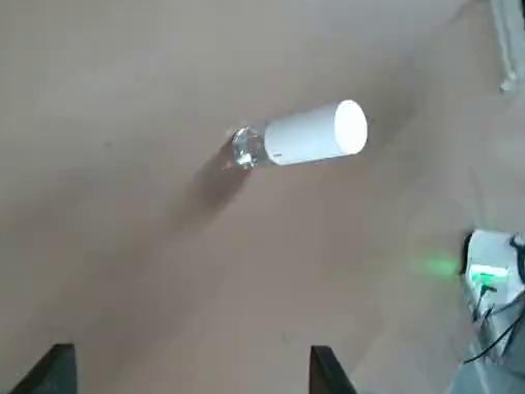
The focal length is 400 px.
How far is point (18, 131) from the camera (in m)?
0.41
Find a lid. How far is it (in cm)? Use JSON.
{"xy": [352, 128], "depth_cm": 44.2}
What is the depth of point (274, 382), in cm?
61.3
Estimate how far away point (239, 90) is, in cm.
58.7
